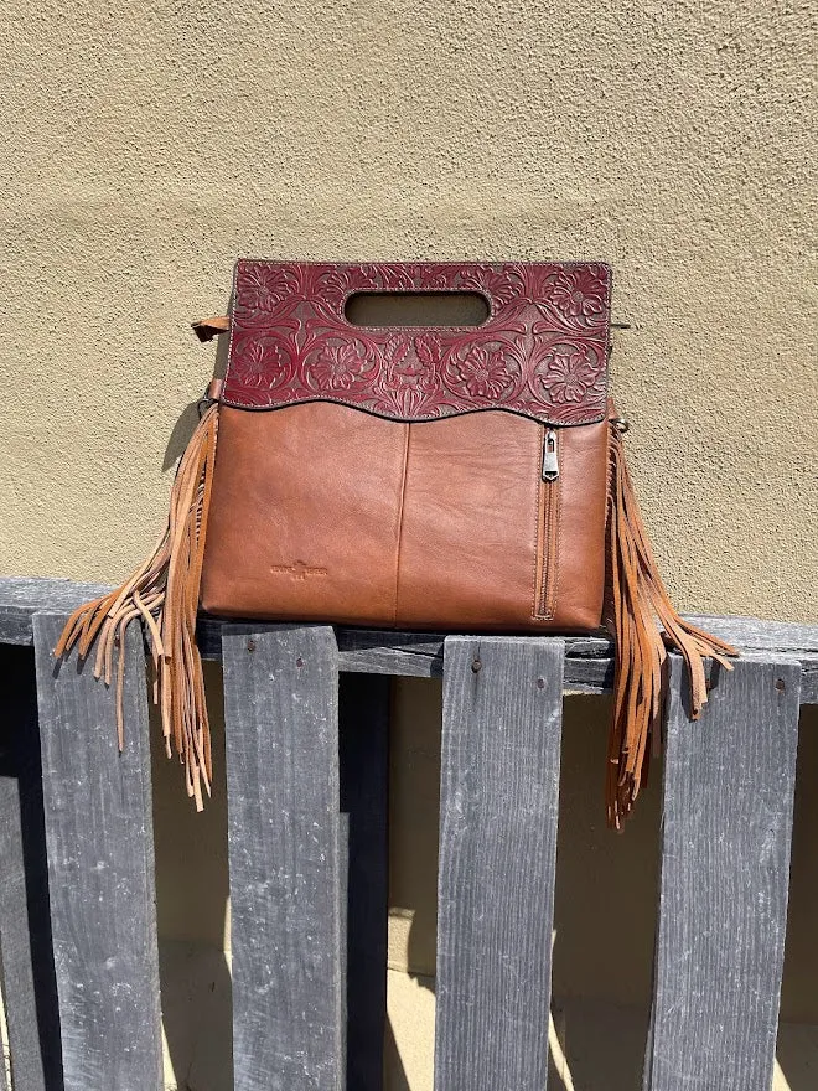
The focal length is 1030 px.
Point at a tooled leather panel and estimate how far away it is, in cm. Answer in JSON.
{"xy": [423, 360], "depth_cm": 78.8}
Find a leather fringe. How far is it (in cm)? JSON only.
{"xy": [642, 641], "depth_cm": 74.1}
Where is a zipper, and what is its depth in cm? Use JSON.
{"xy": [547, 527], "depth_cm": 75.0}
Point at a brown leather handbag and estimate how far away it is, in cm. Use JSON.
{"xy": [408, 489], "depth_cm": 76.1}
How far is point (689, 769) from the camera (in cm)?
73.3
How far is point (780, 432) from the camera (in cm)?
88.3
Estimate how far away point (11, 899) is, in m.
0.929
